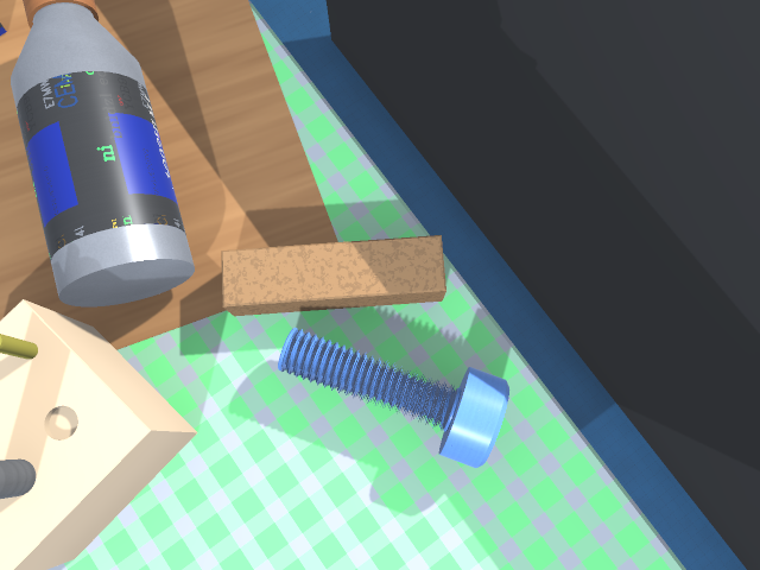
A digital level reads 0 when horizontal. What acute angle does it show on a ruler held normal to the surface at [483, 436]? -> 69 degrees.
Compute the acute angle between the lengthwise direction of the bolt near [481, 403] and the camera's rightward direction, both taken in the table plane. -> 20 degrees.
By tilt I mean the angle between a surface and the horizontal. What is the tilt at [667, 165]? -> 90 degrees.
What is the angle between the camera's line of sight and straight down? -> 12 degrees.
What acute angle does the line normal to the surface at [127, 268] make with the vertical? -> 89 degrees.
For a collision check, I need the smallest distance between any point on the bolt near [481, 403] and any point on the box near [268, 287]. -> 0.010 m.
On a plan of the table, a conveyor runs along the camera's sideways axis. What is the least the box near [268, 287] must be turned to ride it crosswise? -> 88 degrees.
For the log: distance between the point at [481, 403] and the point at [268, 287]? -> 0.099 m.
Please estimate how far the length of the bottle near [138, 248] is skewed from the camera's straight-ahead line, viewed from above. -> 15 degrees.
